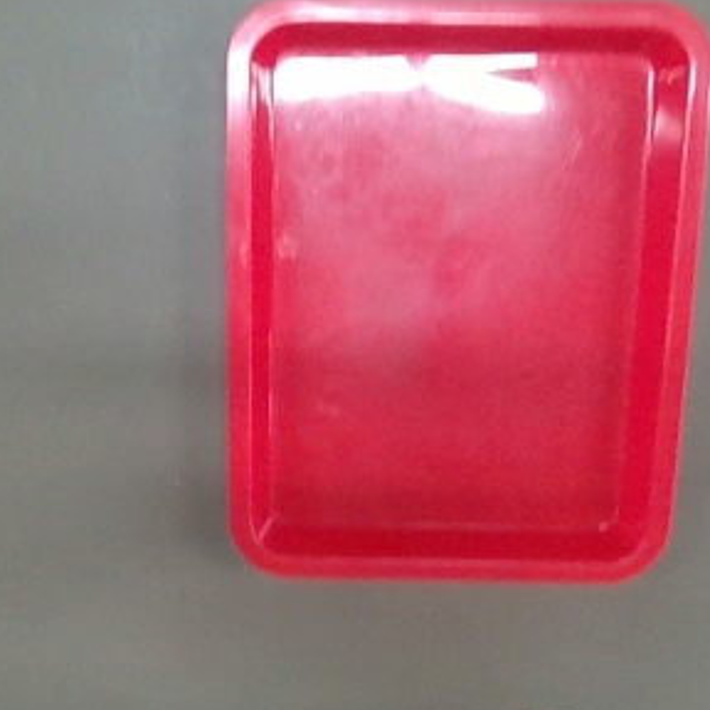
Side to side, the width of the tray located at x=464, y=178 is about 26.0 centimeters.
